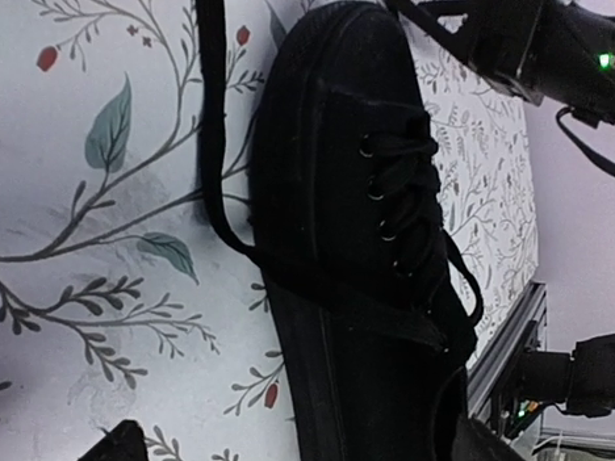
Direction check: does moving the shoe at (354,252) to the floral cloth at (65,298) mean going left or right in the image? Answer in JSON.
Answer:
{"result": "left"}
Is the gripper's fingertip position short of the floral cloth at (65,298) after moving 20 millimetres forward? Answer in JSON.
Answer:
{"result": true}
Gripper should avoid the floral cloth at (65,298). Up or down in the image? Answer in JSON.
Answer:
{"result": "down"}
